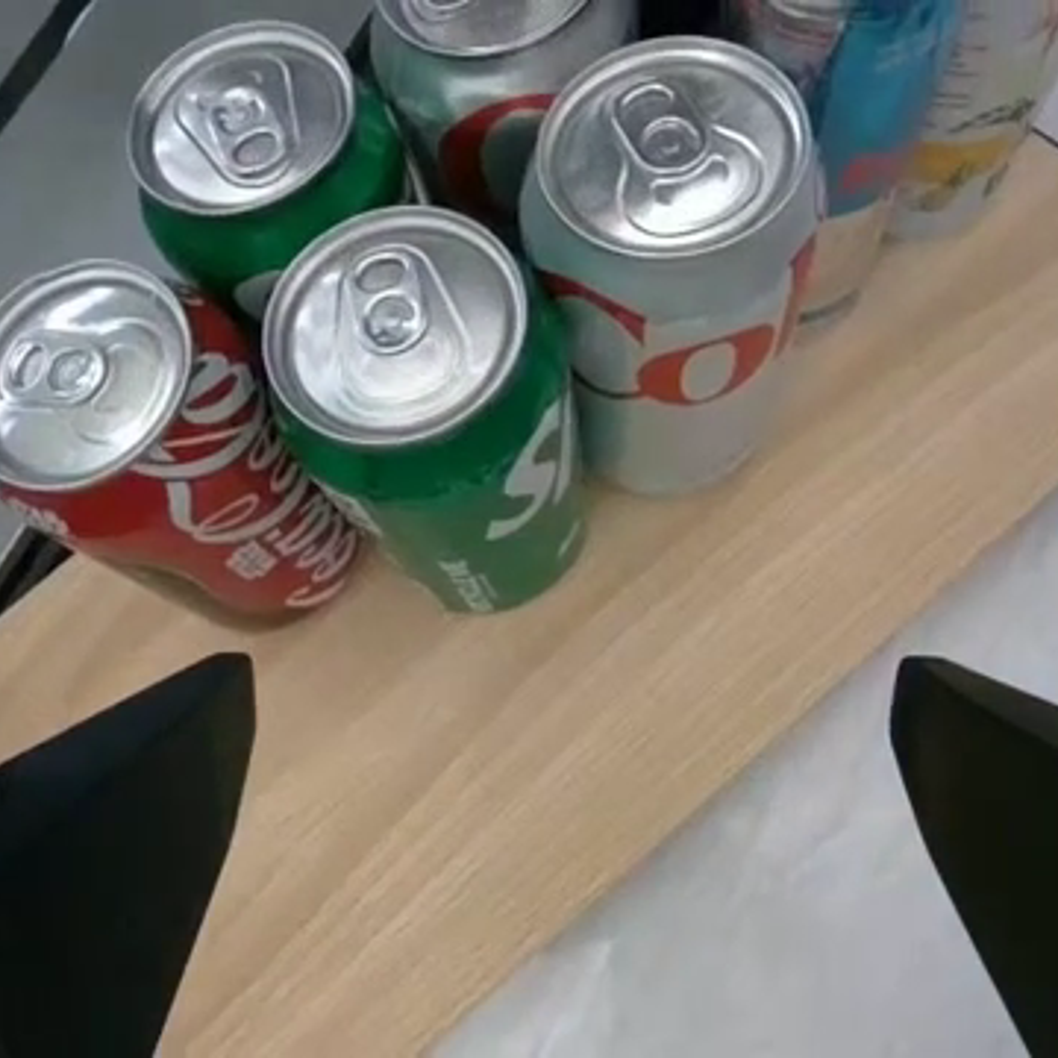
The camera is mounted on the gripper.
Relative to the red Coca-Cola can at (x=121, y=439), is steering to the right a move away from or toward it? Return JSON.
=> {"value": "away from"}
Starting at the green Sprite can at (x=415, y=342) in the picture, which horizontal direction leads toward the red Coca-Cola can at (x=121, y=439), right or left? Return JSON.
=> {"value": "left"}
